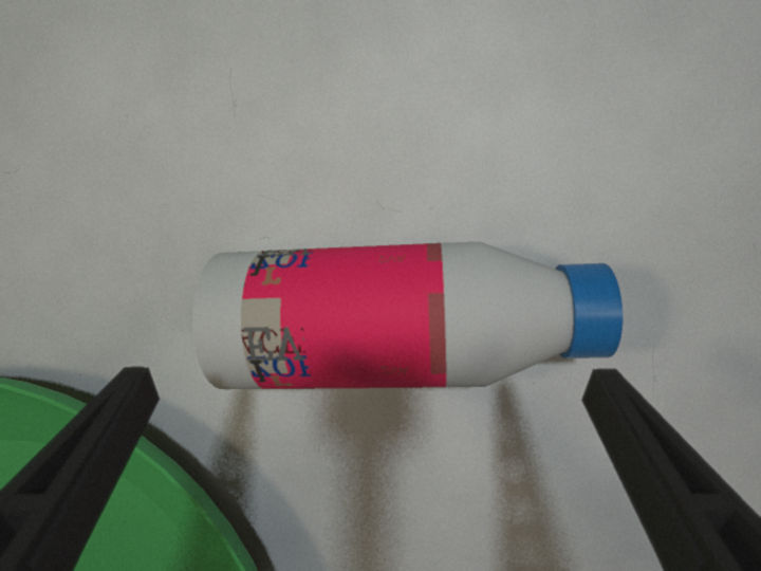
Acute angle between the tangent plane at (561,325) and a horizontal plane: 24°
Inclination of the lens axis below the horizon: 81°
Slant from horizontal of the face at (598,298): 24°
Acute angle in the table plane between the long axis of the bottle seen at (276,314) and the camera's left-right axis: 3°
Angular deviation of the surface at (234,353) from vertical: 75°
